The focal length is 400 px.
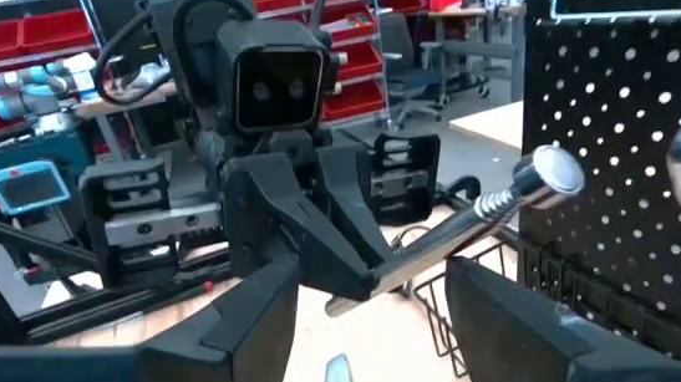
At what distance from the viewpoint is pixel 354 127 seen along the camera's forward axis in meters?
3.77

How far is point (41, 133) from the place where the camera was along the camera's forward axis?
2.06 metres

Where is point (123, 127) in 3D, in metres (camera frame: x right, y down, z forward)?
(-1.331, -0.390, 2.445)

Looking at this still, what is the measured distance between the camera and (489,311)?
81mm

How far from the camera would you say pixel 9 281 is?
2282mm

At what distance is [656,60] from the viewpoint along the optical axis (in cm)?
25.2

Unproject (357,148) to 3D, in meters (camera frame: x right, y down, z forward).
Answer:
(0.008, -0.021, 0.198)

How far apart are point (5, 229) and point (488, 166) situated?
281.6 centimetres

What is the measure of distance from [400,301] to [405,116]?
11.818 ft

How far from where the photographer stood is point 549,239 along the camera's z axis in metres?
0.39

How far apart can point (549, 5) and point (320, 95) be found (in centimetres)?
21.1

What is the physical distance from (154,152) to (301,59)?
9.623 feet

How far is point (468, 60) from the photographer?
4.13m

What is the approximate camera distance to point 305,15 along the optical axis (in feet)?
10.93

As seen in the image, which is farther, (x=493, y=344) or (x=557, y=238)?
(x=557, y=238)

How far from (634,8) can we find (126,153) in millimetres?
2550

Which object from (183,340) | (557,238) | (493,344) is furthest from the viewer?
(557,238)

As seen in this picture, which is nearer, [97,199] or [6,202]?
[97,199]

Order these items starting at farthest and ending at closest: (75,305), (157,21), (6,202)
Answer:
(6,202), (75,305), (157,21)

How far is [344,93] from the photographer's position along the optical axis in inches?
142.49

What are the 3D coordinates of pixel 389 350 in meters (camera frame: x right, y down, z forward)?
(0.057, 0.188, 0.470)

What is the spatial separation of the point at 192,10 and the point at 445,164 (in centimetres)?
295.0

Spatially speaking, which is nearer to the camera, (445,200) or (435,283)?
(435,283)
